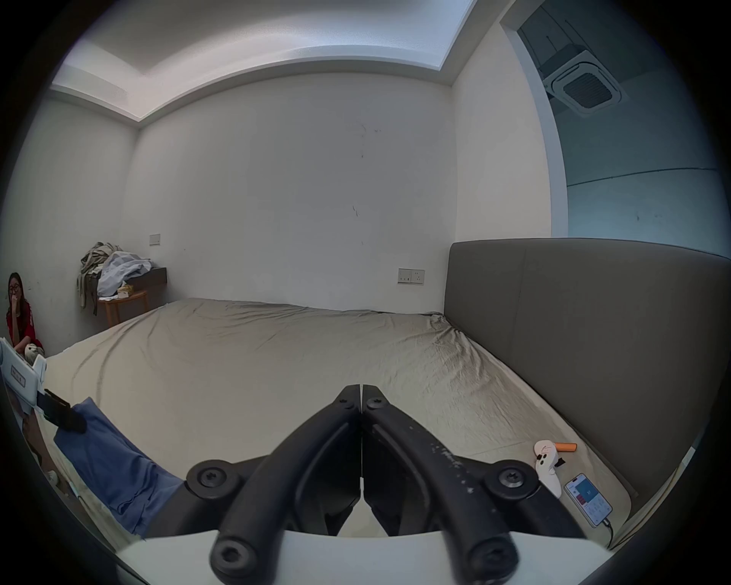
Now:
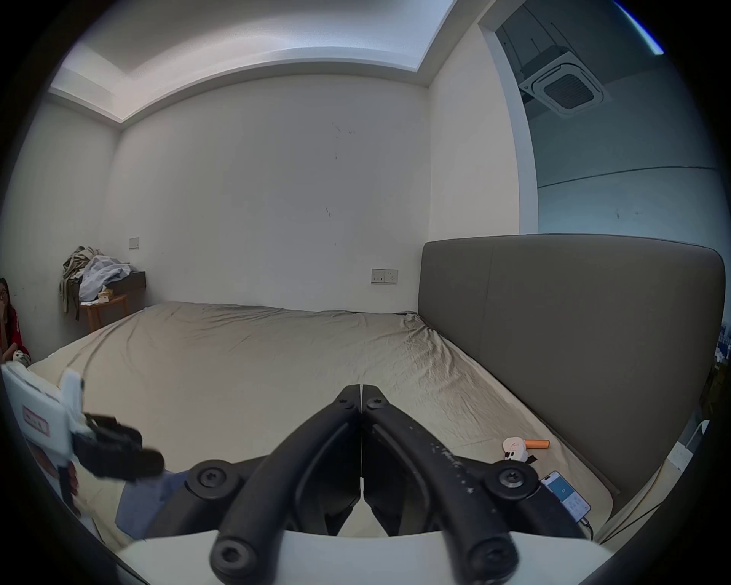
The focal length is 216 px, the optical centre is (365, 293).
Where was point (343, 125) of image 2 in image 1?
[368, 124]
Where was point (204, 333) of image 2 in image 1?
[228, 331]
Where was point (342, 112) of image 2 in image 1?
[367, 111]
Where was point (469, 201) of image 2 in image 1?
[498, 202]
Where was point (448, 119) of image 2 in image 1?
[473, 118]
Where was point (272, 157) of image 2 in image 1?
[297, 155]
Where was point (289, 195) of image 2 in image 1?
[315, 194]
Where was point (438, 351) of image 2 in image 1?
[467, 353]
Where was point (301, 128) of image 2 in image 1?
[326, 126]
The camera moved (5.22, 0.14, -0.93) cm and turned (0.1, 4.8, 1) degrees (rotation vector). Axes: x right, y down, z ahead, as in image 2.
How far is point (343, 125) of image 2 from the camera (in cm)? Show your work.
Same point in image 1: (368, 124)
Lens distortion: too large to triangulate
Estimated depth ~ 119.8 cm
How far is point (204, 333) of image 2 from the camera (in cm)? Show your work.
Same point in image 1: (228, 331)
Lens distortion: too large to triangulate
Estimated depth ~ 83.5 cm
